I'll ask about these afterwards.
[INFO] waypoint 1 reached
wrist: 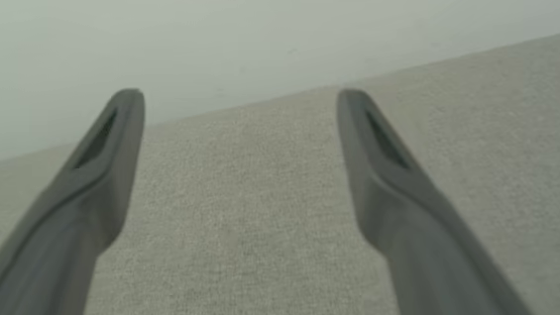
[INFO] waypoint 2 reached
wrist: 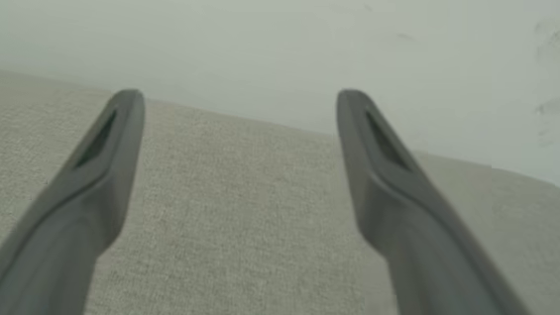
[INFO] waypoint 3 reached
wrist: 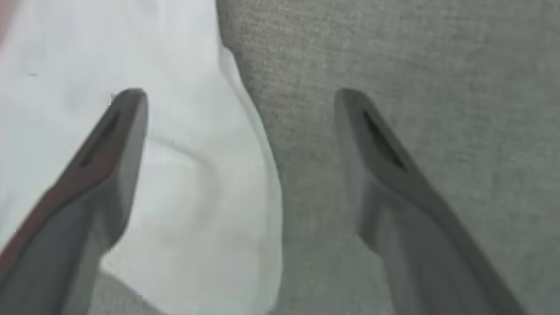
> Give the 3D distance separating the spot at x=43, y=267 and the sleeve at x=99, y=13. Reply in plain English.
It comes to 8.8 cm.
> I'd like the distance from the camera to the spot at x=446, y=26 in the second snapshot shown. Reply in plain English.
About 58.6 cm.
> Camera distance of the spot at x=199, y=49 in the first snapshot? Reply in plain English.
It's 60.8 cm away.
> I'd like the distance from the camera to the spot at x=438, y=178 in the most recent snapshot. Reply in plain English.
Estimated at 14.7 cm.
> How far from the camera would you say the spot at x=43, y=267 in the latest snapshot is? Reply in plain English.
Maybe 6.7 cm.
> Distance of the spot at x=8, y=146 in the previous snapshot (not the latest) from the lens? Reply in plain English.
I'd estimate 35.1 cm.
